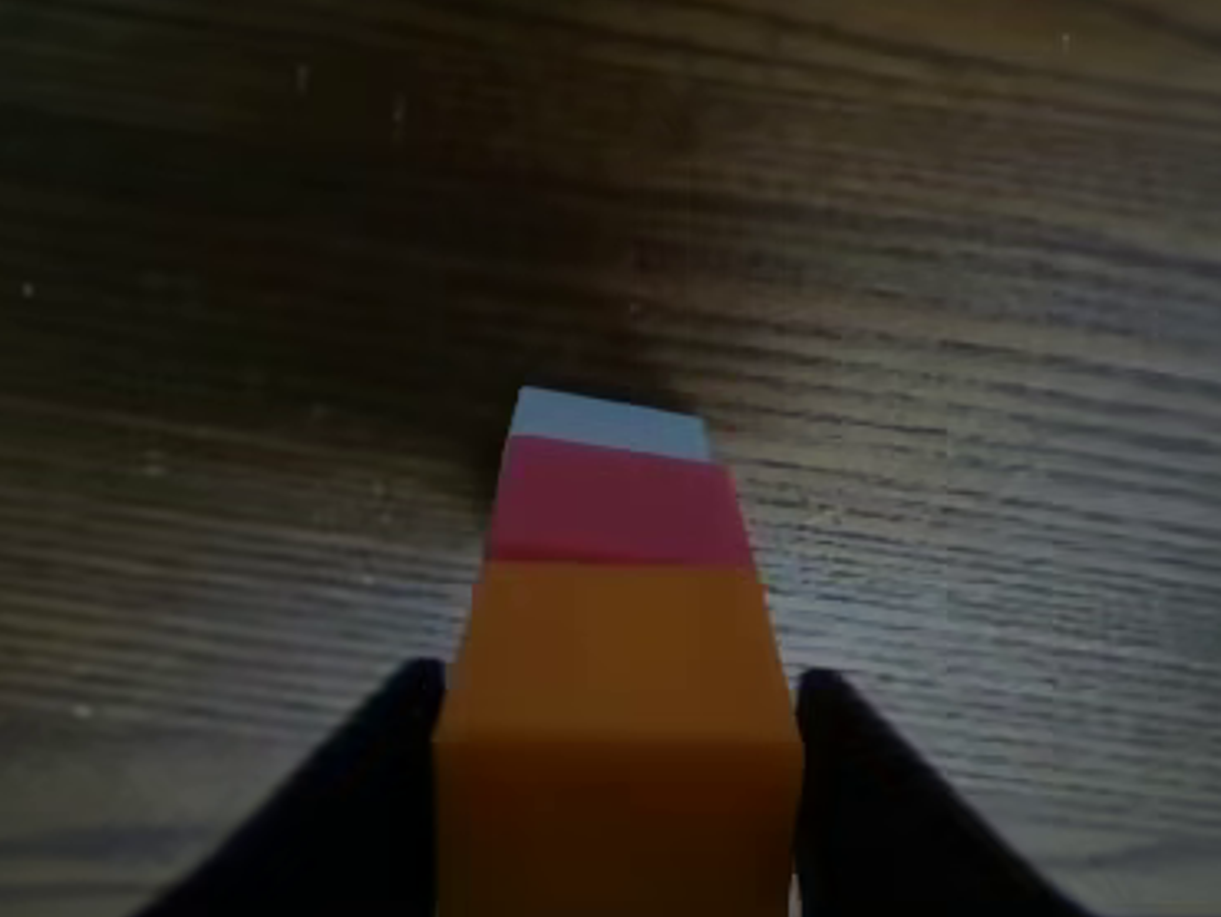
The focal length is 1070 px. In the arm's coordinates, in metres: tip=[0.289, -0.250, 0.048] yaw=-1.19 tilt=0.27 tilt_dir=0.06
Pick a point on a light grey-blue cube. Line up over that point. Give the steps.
Light grey-blue cube: pixel (612, 427)
Going straight down, the gripper lands at: (609, 731)
Error right in the image ≈ 0.001 m
Error up in the image ≈ 0.014 m
Image right, in the arm's axes = (cos(yaw), sin(yaw)) = (cos(-1.19), sin(-1.19)) = (0.372, -0.928)
Image up, in the arm's axes = (-sin(yaw), cos(yaw)) = (0.928, 0.372)
Move = error right * image right + error up * image up = 0.001 * (0.372, -0.928) + 0.014 * (0.928, 0.372) = (0.013, 0.004) m
Goal = tip + move = (0.289, -0.250) + (0.013, 0.004) = (0.302, -0.246) m
Distance to move = sqrt(0.013^2 + 0.004^2) = 0.014 m
Already lined up (within 0.02 m)? 0.014 < 0.02, so yes
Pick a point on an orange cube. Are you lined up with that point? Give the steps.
Orange cube: pixel (615, 780)
Going straight down, the gripper lands at: (609, 731)
Error right in the image ≈ 0.000 m
Error up in the image ≈ 0.008 m (measured in the arm's xy plane; from this camera angle, the point appears below the landing spot)
Image right, in the arm's axes = (cos(yaw), sin(yaw)) = (cos(-1.19), sin(-1.19)) = (0.372, -0.928)
Image up, in the arm's axes = (-sin(yaw), cos(yaw)) = (0.928, 0.372)
Move = error right * image right + error up * image up = 0.000 * (0.372, -0.928) + 0.008 * (0.928, 0.372) = (0.007, 0.003) m
Goal = tip + move = (0.289, -0.250) + (0.007, 0.003) = (0.296, -0.247) m
Distance to move = sqrt(0.007^2 + 0.003^2) = 0.008 m
Lined up (within 0.02 m)? 0.008 < 0.02, so yes
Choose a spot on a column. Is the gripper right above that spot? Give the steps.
Column: pixel (622, 697)
Going straight down, the gripper lands at: (609, 731)
Error right in the image ≈ 0.001 m
Error up in the image ≈ 0.010 m
Image right, in the arm's axes = (cos(yaw), sin(yaw)) = (cos(-1.19), sin(-1.19)) = (0.372, -0.928)
Image up, in the arm's axes = (-sin(yaw), cos(yaw)) = (0.928, 0.372)
Move = error right * image right + error up * image up = 0.001 * (0.372, -0.928) + 0.010 * (0.928, 0.372) = (0.010, 0.003) m
Goal = tip + move = (0.289, -0.250) + (0.010, 0.003) = (0.299, -0.247) m
Distance to move = sqrt(0.010^2 + 0.003^2) = 0.010 m
Lined up (within 0.02 m)? 0.010 < 0.02, so yes
